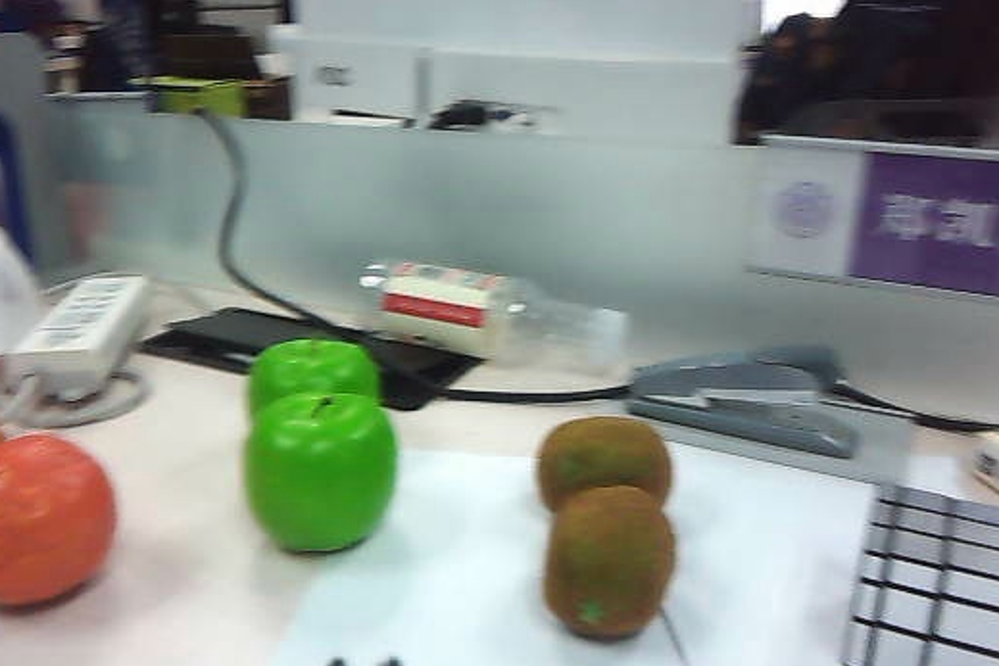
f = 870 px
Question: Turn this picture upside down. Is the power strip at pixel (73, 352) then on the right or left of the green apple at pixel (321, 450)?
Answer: right

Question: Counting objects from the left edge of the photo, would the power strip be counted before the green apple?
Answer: yes

